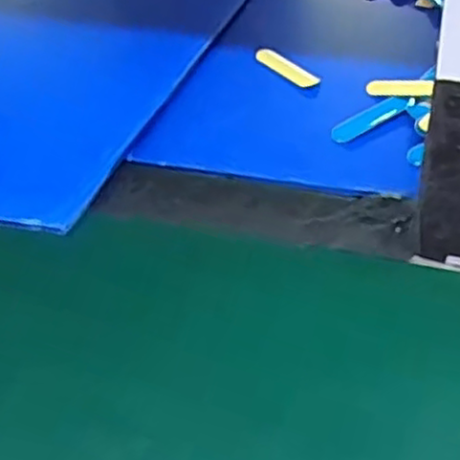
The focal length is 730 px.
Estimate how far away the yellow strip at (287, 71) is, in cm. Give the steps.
Edges: (256, 50), (315, 86)
Real size ~ 4.7 cm
Apparent size = sqrt((315 - 256)**2 + (86 - 50)**2) = 69 px
Distance = focal length * real size / apparent size = 730 * 4.7 / 69 = 49.7 cm
